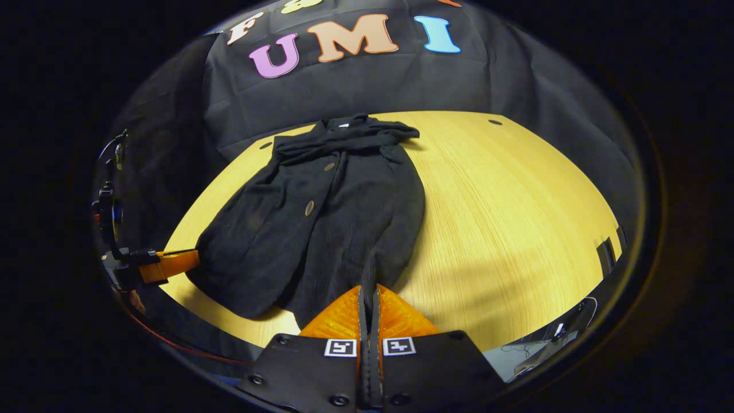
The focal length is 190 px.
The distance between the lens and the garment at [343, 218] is 23.9 cm.
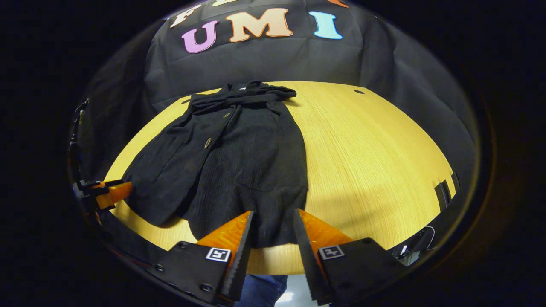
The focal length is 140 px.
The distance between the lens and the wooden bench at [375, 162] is 19.7 cm.
